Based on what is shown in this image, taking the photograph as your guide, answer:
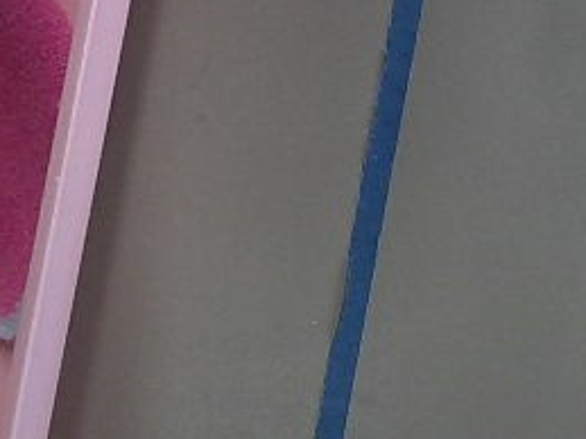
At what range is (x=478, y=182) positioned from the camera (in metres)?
0.360

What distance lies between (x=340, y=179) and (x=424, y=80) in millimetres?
45

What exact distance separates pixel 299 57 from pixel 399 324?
0.099 meters

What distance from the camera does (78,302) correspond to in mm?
368

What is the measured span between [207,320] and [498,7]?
0.483 ft

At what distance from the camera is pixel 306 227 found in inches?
14.30

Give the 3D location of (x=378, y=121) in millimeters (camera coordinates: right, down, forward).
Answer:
(30, -34, 357)

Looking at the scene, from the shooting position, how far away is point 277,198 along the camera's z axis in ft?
1.187

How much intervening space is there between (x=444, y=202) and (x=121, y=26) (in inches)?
4.91

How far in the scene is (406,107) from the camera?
1.168ft

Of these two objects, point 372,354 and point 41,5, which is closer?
point 41,5

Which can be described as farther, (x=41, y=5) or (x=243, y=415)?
(x=243, y=415)

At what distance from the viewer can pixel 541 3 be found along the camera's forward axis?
13.76 inches

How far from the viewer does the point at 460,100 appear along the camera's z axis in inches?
13.99

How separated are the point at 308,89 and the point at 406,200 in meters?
0.051

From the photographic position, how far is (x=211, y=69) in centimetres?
35.4

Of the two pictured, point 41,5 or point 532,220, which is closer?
point 41,5

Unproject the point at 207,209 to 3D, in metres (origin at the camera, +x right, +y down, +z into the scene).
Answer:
(-0.030, -0.004, 0.363)

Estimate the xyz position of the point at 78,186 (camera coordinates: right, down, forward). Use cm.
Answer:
(-6.3, -1.0, 30.8)

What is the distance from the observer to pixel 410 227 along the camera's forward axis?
363 mm

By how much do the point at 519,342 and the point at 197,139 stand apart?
133 mm
